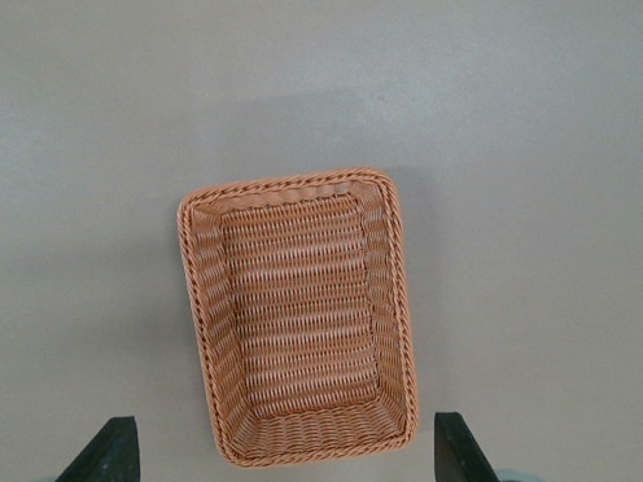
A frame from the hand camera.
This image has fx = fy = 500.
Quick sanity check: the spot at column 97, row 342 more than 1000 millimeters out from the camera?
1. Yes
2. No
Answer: 2.
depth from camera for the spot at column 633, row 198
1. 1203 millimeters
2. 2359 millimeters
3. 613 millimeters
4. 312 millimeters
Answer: 3.
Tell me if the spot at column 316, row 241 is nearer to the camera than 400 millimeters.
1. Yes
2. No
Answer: 2.
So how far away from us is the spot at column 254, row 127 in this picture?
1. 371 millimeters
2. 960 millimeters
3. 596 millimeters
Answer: 3.
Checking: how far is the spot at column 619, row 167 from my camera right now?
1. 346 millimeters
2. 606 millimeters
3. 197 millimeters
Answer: 2.
